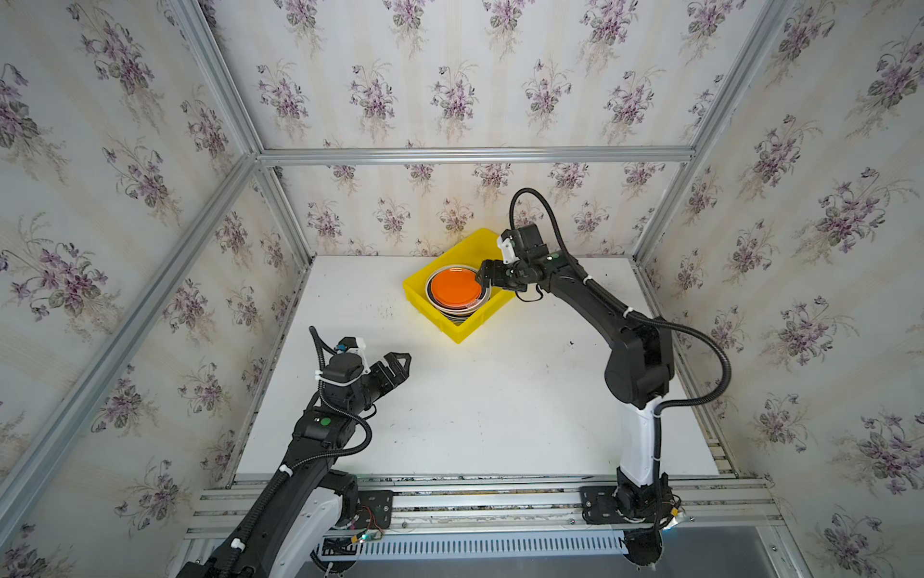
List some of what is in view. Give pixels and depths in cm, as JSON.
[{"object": "aluminium base rail", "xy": [442, 516], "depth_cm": 73.8}]
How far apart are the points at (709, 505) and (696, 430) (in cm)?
16.4
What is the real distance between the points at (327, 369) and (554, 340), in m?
0.65
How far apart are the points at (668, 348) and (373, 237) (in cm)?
96.1
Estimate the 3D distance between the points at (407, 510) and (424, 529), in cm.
5.1
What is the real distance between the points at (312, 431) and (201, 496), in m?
0.43
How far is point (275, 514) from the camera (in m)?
0.45
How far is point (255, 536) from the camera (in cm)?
42.8
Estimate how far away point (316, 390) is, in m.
0.61
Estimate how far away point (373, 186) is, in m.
1.11
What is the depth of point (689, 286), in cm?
105.0
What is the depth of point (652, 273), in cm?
123.4
